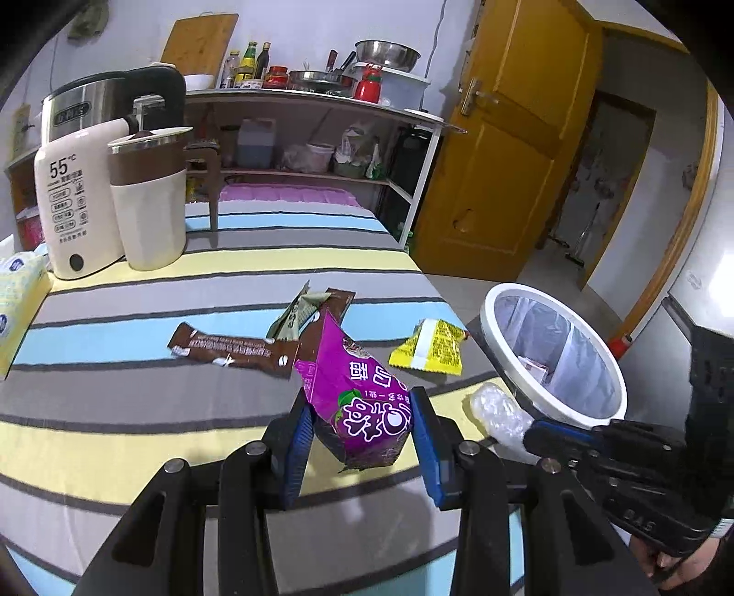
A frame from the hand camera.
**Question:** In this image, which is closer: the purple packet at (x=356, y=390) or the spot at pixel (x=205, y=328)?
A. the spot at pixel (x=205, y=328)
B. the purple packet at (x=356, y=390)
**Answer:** B

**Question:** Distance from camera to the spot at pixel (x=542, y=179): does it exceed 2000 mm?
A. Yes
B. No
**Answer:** B

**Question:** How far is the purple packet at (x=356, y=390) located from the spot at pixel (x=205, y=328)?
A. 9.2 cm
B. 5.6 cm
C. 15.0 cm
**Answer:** C

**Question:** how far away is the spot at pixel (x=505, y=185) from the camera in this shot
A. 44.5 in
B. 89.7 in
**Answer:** A

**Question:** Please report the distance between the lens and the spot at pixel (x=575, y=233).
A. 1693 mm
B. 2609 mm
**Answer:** B

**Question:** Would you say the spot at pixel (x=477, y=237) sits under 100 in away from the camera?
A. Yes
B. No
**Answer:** A

